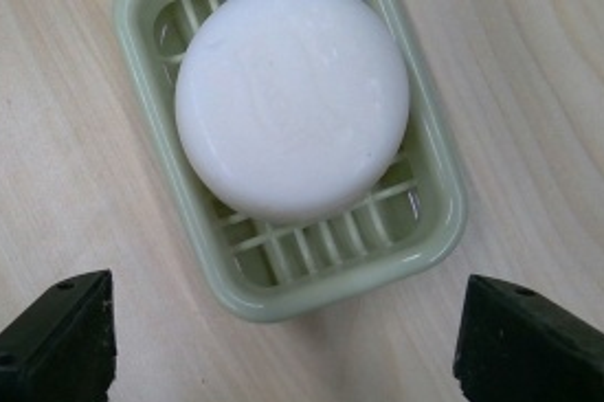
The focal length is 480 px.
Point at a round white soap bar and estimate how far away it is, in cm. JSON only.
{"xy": [293, 91], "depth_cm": 12.5}
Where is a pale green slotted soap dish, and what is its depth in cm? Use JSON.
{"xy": [282, 269], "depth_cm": 15.9}
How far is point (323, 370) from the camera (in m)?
0.182
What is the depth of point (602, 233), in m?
0.172
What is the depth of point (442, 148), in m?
0.142
